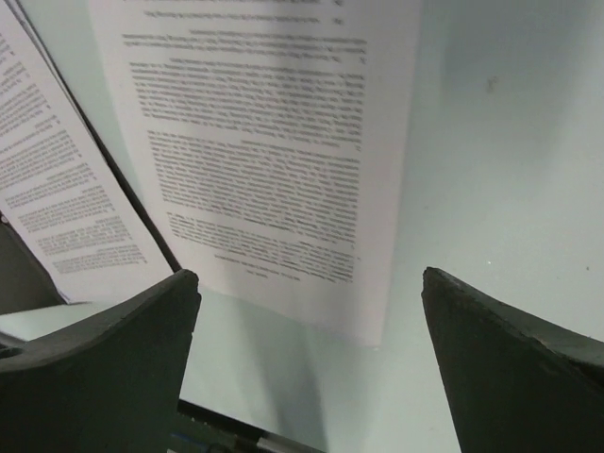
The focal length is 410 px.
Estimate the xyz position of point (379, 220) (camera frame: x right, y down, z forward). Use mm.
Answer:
(48, -4, 247)

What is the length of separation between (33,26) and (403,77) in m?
0.266

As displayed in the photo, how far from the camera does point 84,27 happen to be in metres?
0.270

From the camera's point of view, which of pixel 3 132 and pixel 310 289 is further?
pixel 3 132

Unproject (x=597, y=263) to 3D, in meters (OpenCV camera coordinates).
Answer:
(0.152, 0.019, 0.203)

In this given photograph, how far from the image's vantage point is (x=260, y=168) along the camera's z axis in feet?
0.877

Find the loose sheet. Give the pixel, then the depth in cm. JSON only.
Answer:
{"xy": [266, 142], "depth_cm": 25.4}

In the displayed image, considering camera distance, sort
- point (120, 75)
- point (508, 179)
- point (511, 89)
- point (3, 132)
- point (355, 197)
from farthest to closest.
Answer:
point (3, 132) > point (120, 75) > point (355, 197) > point (508, 179) > point (511, 89)

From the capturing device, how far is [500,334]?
0.285 ft

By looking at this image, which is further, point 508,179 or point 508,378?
point 508,179

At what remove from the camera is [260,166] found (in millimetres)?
267

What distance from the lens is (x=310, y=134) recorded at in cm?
23.8

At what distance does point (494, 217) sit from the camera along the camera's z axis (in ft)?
0.704

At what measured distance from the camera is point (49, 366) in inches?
2.59

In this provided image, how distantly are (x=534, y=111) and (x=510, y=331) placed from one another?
0.448 feet

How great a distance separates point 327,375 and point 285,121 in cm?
22.6

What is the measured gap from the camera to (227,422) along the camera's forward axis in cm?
49.8

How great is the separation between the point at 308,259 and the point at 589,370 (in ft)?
0.767
